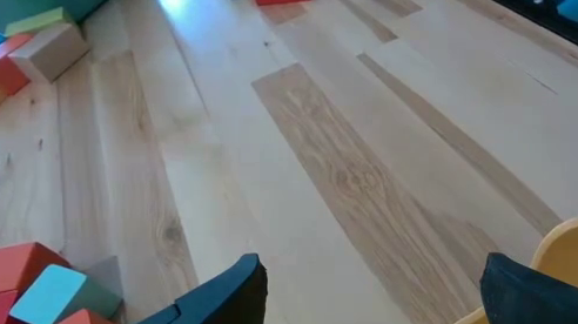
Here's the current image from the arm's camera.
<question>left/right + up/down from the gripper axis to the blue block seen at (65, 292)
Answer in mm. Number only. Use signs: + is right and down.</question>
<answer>-150, 51</answer>
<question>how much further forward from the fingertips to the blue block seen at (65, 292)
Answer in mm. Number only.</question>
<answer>69</answer>
